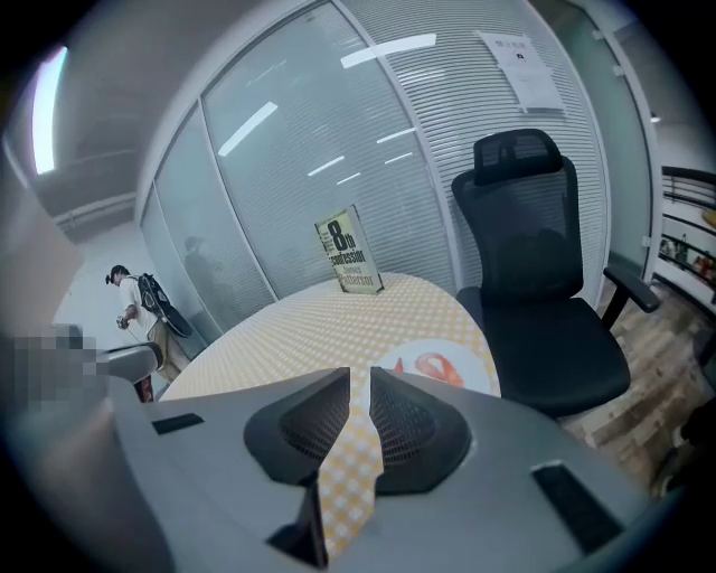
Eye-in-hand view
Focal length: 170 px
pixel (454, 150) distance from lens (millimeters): 517
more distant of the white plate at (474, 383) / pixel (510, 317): pixel (510, 317)
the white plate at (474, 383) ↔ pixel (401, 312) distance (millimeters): 210
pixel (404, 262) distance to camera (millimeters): 779
